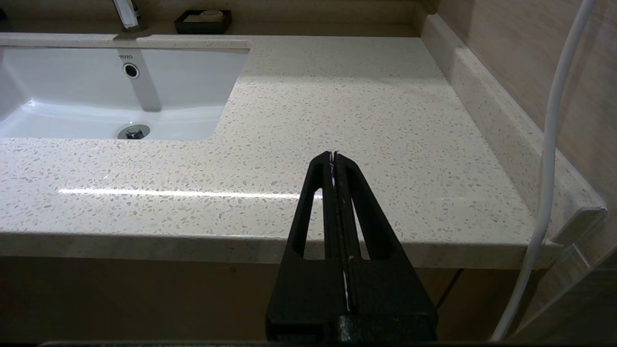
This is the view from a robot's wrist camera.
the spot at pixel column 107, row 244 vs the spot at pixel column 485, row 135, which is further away The spot at pixel column 485, row 135
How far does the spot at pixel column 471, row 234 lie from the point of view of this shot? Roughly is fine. 0.23 meters
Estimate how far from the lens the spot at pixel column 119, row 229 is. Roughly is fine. 0.23 meters
